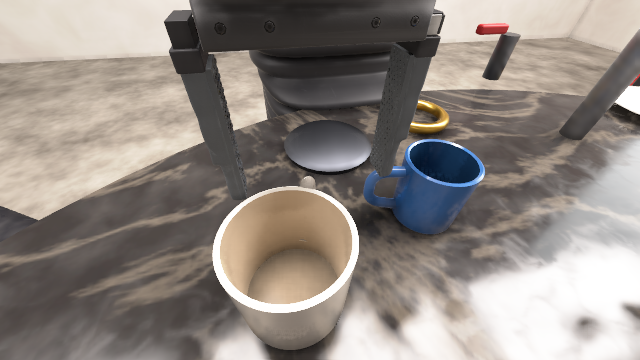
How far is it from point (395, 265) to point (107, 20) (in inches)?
144.37

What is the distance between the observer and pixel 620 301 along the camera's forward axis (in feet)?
0.70

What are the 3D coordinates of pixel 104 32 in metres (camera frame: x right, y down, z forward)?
(-2.266, -1.551, 2.619)

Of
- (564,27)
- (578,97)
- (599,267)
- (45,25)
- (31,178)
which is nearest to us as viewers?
(599,267)

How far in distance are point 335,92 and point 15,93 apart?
314.5cm

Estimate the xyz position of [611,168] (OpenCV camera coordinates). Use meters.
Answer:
(0.406, -0.016, 0.347)

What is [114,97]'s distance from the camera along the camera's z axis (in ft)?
6.86

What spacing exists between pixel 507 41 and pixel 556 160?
31.1cm

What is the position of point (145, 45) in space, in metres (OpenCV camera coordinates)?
(-1.940, -1.495, 2.768)

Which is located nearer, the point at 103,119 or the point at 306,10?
the point at 306,10

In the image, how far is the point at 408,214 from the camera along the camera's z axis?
252 mm

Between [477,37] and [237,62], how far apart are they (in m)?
3.29

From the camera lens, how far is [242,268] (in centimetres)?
19.5

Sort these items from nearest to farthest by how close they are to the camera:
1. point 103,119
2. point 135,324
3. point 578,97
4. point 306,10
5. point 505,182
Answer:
point 306,10, point 135,324, point 505,182, point 578,97, point 103,119

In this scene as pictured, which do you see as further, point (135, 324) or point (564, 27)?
point (564, 27)

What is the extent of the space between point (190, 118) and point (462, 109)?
6.211 ft

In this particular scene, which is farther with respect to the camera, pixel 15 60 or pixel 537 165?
pixel 15 60

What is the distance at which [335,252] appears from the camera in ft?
0.68

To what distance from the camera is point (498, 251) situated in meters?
0.25

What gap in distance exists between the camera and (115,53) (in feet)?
9.06

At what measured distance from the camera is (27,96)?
207.7 centimetres

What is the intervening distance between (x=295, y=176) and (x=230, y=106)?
6.284ft

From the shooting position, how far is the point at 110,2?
2.47 m
